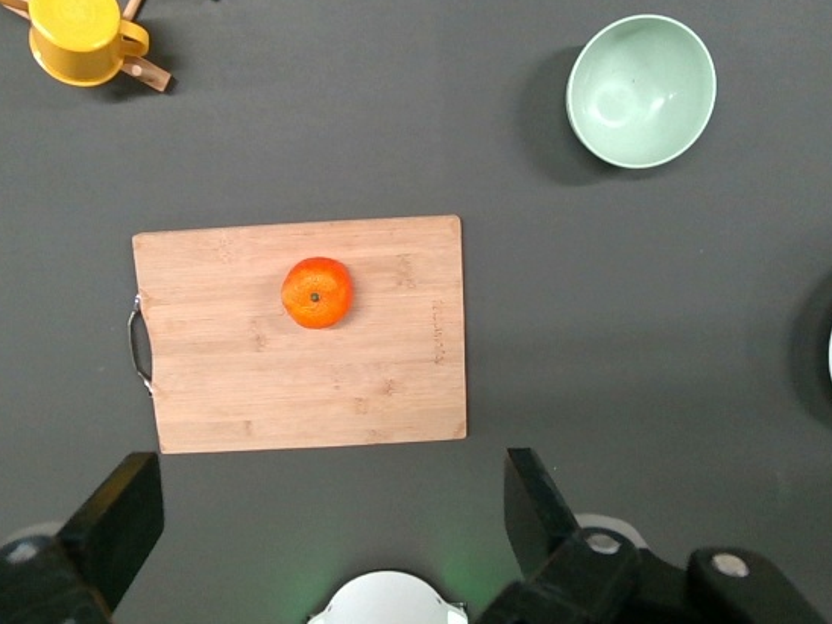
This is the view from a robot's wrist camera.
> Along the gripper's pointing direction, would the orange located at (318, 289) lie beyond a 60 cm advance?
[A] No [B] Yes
A
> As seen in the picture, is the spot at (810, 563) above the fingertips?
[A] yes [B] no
B
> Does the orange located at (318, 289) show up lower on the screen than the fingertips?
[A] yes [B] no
B
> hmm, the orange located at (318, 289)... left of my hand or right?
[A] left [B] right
A
